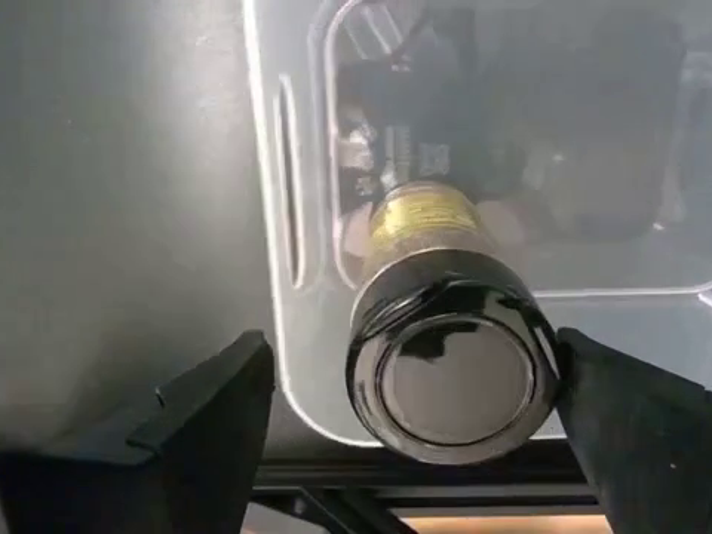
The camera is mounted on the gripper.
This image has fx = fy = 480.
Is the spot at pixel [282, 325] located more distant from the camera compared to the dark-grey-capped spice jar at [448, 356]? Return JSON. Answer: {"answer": true}
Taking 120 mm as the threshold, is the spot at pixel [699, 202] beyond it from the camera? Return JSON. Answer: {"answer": true}
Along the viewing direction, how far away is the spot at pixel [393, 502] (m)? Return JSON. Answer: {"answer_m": 0.234}
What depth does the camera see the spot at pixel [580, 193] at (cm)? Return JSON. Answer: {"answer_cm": 19.1}
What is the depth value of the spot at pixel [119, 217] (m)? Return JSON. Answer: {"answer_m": 0.200}
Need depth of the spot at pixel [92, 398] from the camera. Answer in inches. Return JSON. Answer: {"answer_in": 9.1}
